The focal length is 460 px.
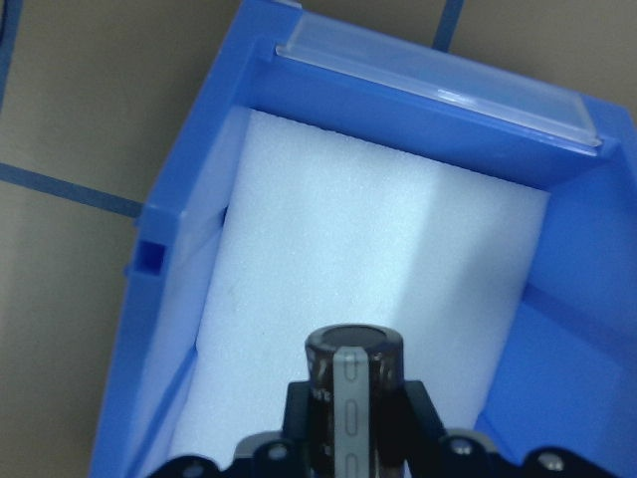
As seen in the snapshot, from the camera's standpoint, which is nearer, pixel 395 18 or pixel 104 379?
pixel 395 18

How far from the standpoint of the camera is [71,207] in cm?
28.3

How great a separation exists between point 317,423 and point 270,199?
15.8 cm

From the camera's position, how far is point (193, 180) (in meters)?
0.164

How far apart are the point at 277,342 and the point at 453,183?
14.3 centimetres

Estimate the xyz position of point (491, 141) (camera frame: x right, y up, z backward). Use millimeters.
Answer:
(87, 49, -240)

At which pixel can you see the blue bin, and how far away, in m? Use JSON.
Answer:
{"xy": [199, 170], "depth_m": 0.167}

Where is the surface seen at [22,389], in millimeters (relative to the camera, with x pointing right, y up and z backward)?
(-199, -101, -300)

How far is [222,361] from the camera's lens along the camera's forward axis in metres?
0.284

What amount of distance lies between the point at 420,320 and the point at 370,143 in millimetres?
112

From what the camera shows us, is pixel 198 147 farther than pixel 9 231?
No

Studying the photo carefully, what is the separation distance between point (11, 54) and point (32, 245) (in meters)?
0.113

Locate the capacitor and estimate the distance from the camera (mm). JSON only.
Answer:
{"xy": [349, 368], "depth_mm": 133}

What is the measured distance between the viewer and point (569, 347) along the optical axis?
0.241 meters

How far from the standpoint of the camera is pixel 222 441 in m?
0.293

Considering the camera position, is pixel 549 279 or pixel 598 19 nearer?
pixel 549 279

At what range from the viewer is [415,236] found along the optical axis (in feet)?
0.909

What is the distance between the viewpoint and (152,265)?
15.7cm

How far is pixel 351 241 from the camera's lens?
27.4 centimetres
